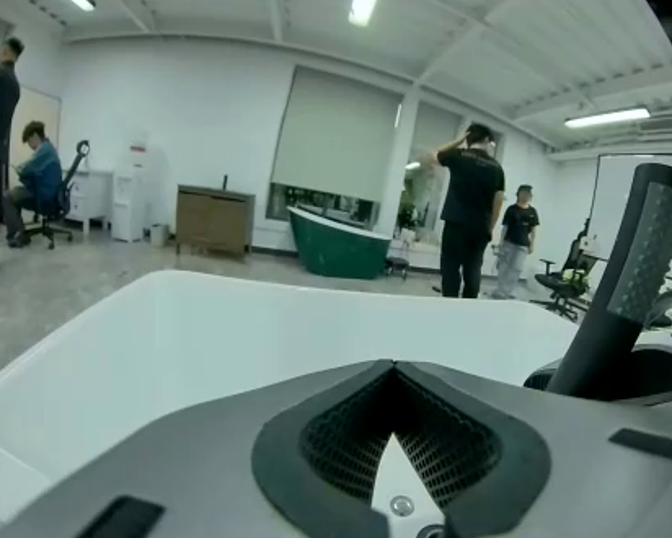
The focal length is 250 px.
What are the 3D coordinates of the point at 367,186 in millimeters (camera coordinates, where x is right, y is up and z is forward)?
(419, 1146, 3261)

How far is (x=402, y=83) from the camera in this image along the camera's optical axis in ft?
9.058

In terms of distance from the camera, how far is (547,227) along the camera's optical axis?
3589 mm

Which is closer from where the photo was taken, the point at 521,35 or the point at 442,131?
the point at 521,35

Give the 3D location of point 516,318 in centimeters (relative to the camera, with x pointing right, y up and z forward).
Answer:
(72.1, -22.4, 82.6)

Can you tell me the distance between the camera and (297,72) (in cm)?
268.1

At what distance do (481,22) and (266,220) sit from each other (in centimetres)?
321.2

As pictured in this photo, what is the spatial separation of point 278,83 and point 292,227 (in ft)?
6.271

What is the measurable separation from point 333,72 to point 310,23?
715mm

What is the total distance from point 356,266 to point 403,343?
80.23 inches

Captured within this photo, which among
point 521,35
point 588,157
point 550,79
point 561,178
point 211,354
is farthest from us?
point 561,178

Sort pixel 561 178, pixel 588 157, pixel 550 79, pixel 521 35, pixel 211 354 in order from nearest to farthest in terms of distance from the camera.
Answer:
pixel 211 354 → pixel 521 35 → pixel 550 79 → pixel 588 157 → pixel 561 178

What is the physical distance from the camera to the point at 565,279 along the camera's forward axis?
2.021 meters

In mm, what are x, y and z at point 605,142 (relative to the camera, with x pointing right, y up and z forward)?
(4139, 1937, 2063)

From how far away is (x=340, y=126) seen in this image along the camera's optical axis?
2965 mm

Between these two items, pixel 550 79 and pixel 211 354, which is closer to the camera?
pixel 211 354

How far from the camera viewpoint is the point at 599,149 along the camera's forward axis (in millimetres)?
2204

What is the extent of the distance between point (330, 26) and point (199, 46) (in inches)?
68.38

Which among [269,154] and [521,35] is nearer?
[521,35]

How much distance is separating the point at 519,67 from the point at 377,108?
1911 millimetres

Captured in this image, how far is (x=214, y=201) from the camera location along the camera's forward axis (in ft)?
8.206

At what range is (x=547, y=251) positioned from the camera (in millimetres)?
3580

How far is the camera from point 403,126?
2929mm
